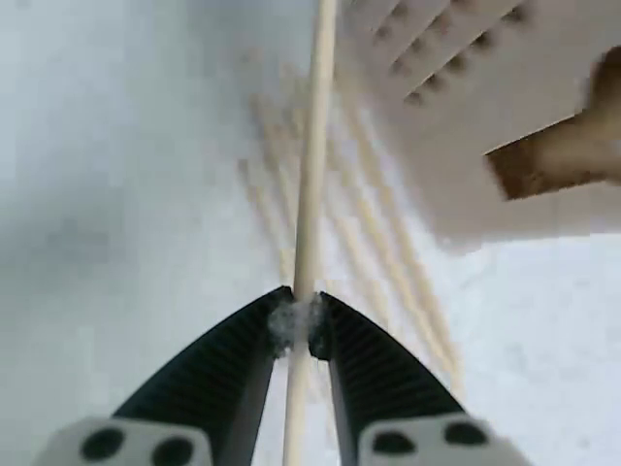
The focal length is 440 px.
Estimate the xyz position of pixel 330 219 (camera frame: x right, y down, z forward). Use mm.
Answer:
(6, -7, 242)

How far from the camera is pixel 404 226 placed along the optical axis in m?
0.25

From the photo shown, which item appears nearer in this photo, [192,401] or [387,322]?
[192,401]

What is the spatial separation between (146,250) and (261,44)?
0.397 ft

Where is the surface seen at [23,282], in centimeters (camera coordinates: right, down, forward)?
(-13.4, 2.2, 19.8)

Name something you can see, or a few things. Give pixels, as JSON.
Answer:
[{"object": "basket", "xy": [466, 127]}]

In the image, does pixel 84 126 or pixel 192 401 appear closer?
pixel 192 401

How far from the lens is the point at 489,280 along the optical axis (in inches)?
10.17

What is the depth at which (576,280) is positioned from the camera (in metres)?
0.27

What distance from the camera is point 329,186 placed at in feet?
0.80

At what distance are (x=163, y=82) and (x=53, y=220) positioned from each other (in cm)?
8.3

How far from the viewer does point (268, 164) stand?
229mm

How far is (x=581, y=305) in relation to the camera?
27.4cm

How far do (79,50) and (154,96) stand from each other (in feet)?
0.12

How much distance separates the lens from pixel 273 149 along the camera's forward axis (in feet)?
0.76

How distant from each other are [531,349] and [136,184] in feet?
0.79

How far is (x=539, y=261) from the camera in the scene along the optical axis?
0.27 metres
